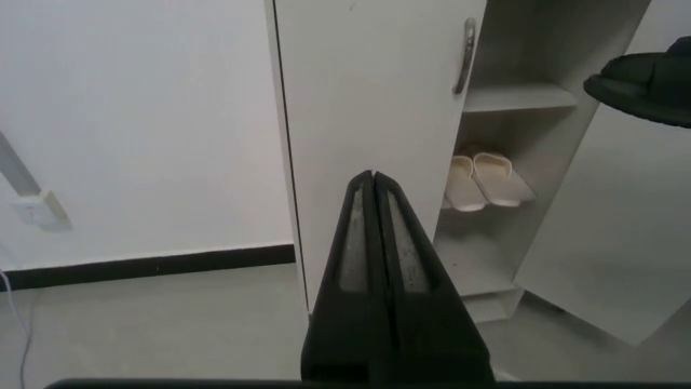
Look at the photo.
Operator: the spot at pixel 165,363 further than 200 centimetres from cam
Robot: No.
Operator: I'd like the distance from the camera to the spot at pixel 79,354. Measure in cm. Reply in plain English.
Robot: Seen from the camera, the spot at pixel 79,354 lies at a depth of 80.5 centimetres.
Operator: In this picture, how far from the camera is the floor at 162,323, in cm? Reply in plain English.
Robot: The camera sees the floor at 162,323 at a depth of 86.6 centimetres.
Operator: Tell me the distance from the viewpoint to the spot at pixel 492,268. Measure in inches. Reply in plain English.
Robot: The spot at pixel 492,268 has a depth from the camera of 33.0 inches.
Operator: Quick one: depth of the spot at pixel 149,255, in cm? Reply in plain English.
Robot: Measured from the camera, the spot at pixel 149,255 is 92.8 centimetres away.
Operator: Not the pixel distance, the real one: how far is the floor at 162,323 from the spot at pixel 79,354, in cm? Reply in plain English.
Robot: The Euclidean distance from the floor at 162,323 to the spot at pixel 79,354 measures 18.2 centimetres.
